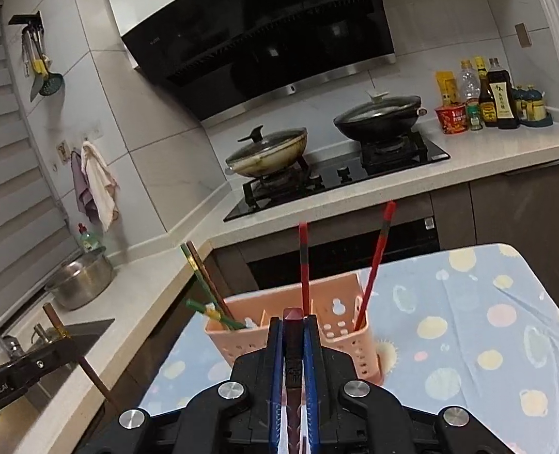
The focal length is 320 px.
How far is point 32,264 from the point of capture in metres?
0.920

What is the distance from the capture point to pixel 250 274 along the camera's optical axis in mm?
1041

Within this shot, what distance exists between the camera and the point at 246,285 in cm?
105.8

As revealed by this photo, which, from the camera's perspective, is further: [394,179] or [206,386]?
[394,179]

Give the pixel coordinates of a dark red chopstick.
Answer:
[293,320]

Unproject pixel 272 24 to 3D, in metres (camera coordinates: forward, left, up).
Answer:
(0.941, 0.032, 0.698)

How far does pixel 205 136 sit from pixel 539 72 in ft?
4.827

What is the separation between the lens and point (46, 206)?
103.7 cm

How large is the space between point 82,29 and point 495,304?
52.13 inches

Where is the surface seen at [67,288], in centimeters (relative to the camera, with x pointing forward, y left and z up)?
(85.5, 68.7, -18.6)

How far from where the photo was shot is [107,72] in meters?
0.886

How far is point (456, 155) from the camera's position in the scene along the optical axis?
0.839m

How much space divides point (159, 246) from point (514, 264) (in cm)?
102.1

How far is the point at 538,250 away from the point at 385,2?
1.133 m

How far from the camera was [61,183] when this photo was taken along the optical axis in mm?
1051

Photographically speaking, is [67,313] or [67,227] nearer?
[67,313]

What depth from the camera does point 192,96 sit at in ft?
4.118

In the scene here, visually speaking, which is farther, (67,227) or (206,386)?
(67,227)
